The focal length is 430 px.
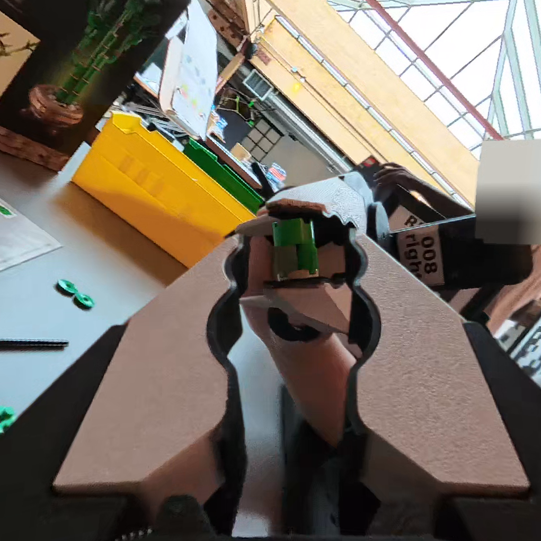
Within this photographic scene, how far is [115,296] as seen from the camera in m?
0.393

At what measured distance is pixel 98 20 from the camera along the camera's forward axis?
45.3 centimetres

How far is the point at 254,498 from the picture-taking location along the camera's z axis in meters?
0.293

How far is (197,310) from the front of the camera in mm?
99

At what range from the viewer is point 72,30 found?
44.0 centimetres

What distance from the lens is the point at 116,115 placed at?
0.566 meters

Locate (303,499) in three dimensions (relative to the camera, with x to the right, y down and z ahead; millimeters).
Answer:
(26, 165, 303)

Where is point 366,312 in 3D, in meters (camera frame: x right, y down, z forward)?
(0.023, 0.010, 0.098)

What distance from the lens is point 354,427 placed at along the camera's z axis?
0.071 m

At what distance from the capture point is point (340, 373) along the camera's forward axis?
39.9cm

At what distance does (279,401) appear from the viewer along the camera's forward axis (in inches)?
17.85

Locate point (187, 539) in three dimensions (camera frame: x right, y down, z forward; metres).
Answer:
(-0.010, 0.034, 0.054)
